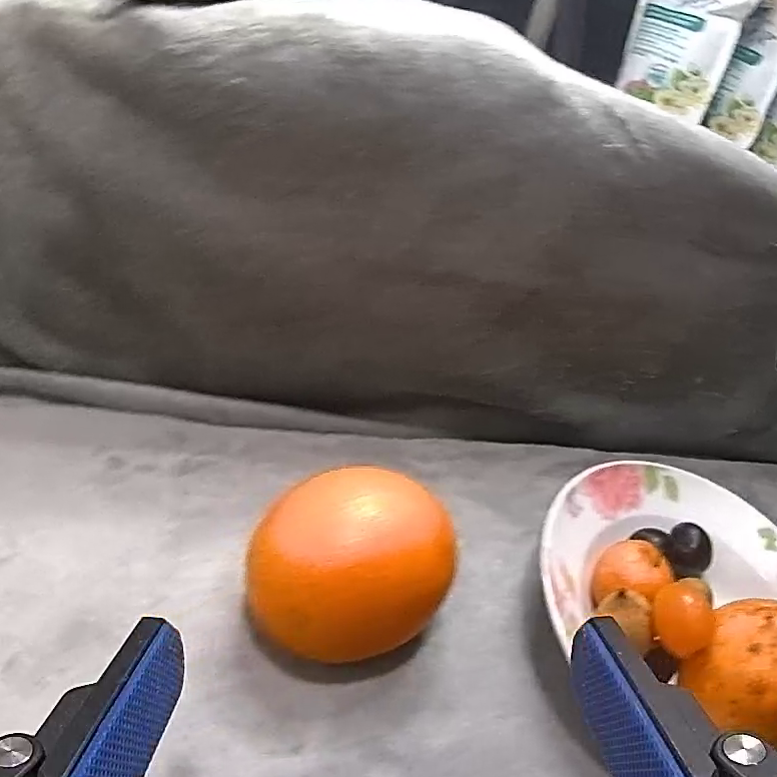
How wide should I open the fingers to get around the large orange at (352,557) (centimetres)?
approximately 6.9 cm

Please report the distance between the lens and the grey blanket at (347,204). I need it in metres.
approximately 0.236 m

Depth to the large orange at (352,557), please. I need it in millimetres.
approximately 185 mm

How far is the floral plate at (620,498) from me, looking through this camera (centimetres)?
approximately 28.7 cm

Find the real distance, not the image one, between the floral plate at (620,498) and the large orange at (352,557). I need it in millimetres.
approximately 163 mm

